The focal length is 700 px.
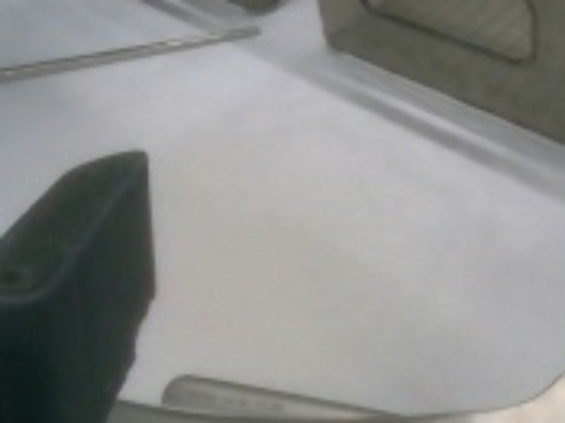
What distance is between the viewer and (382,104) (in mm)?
298

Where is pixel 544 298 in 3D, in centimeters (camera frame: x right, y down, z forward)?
(8.2, 2.7, 21.8)

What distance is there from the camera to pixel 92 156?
1.022 feet

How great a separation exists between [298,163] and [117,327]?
0.663 ft

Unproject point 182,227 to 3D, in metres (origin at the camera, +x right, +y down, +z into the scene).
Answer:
(-0.038, 0.006, 0.270)

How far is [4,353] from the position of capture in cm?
6.8

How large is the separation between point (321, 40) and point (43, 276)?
28.8 cm

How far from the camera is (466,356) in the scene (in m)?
0.211

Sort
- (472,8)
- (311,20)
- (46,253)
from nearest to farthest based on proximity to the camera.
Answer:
1. (46,253)
2. (472,8)
3. (311,20)

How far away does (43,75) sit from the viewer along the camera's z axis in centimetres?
36.7

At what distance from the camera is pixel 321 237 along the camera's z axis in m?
0.253

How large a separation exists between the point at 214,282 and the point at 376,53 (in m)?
0.131

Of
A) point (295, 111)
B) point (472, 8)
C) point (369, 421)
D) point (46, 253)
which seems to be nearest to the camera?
point (46, 253)

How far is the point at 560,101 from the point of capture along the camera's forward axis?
0.807 ft

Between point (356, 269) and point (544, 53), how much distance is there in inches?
3.90

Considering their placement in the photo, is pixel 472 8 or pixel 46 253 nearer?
pixel 46 253

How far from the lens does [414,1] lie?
27.7 cm

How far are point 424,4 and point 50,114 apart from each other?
185 millimetres

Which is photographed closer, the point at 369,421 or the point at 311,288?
the point at 369,421

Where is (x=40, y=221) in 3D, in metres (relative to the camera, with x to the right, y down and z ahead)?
(-0.027, 0.001, 0.080)

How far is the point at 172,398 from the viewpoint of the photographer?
21.9cm

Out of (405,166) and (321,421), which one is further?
(405,166)

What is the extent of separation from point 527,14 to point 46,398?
23.4 centimetres
